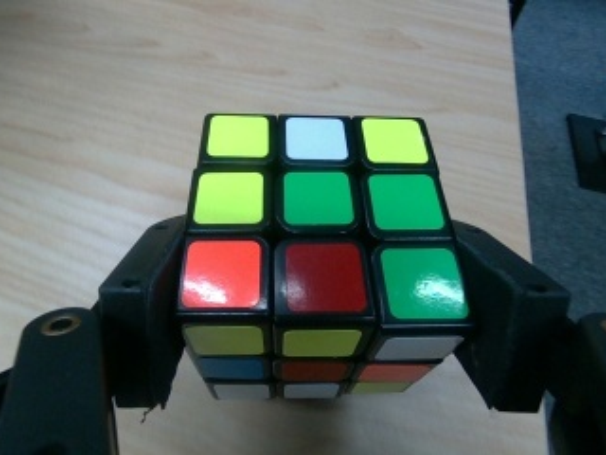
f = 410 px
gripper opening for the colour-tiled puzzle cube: 4.9 cm.
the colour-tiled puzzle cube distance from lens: 6.8 cm.
